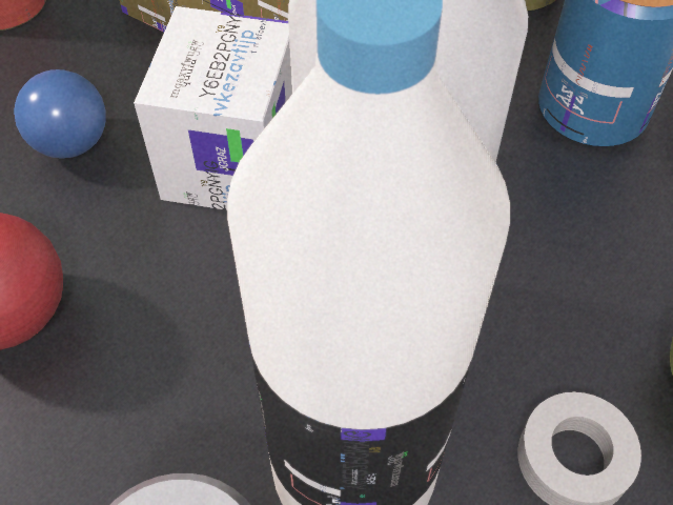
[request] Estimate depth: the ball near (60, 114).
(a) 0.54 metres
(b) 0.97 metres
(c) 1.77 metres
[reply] (a)
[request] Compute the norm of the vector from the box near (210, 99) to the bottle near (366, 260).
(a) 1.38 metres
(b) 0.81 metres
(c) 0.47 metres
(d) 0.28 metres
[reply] (d)
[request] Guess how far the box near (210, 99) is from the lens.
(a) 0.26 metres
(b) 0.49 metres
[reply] (b)
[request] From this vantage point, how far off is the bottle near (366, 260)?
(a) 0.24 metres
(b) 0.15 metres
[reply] (a)
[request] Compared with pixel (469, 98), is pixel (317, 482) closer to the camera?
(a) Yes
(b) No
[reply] (b)
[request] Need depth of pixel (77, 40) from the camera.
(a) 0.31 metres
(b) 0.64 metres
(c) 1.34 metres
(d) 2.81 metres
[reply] (b)
